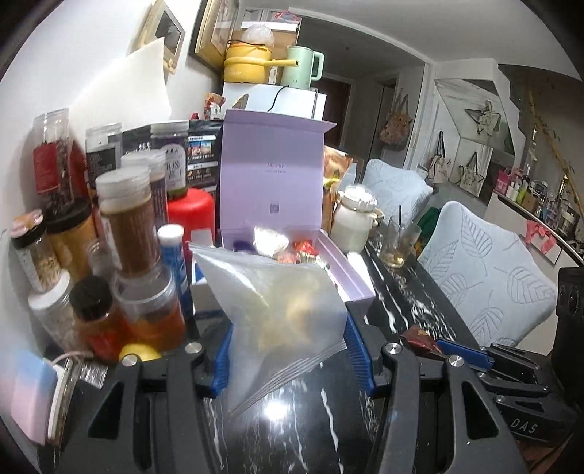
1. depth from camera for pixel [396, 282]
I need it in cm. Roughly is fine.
Looks like 47 centimeters.
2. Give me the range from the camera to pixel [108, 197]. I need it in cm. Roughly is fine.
About 15 centimeters from the camera.
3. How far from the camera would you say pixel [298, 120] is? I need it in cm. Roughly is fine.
40 centimeters.
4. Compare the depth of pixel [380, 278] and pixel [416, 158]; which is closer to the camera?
pixel [380, 278]
